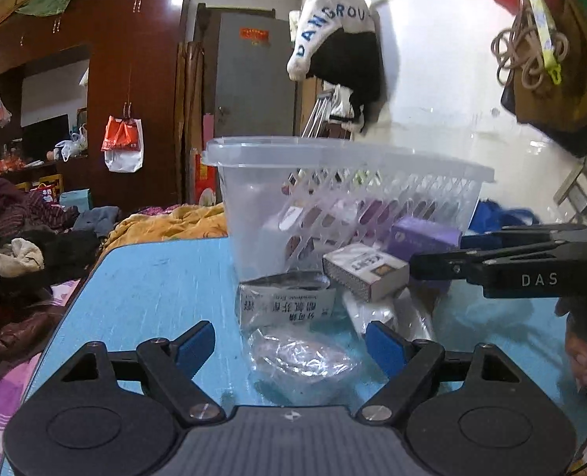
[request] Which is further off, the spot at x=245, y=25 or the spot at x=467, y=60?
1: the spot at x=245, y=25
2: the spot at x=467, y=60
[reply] 1
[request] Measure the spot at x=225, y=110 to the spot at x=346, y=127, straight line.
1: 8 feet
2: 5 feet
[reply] 2
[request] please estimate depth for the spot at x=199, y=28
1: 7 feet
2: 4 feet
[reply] 1
